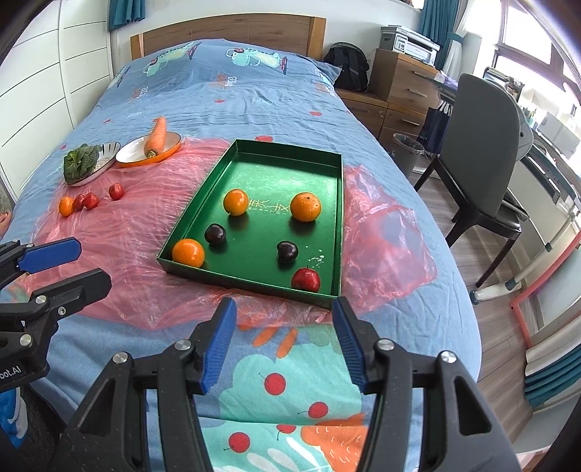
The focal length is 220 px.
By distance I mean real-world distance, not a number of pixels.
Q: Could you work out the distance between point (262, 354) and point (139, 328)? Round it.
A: 15 cm.
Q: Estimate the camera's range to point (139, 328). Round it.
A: 21 cm.
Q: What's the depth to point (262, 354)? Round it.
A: 21 cm.
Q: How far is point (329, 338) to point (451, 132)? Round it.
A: 95 cm.
